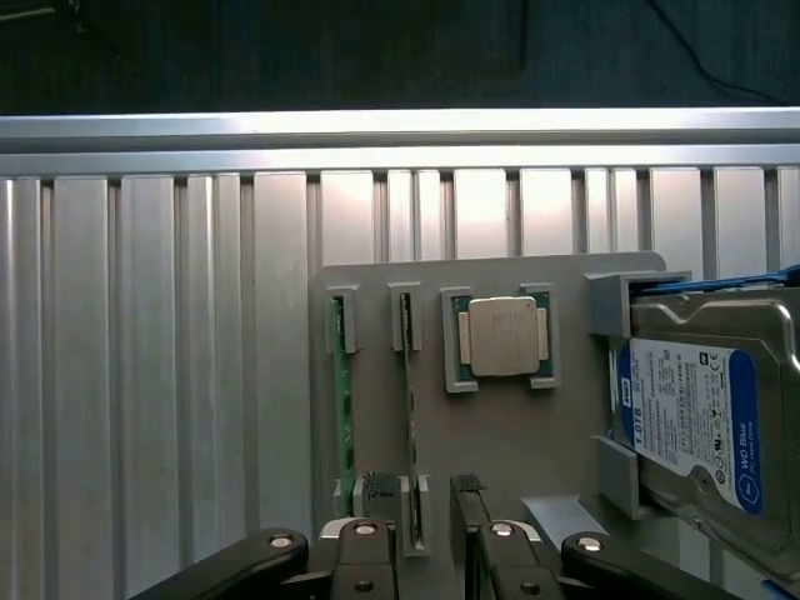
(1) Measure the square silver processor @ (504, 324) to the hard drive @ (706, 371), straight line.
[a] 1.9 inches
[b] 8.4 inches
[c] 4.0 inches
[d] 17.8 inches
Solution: c
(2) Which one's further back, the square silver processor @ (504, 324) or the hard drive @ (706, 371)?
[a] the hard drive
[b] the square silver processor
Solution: b
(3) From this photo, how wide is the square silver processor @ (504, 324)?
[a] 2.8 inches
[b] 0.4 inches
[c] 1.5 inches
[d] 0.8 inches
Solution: c
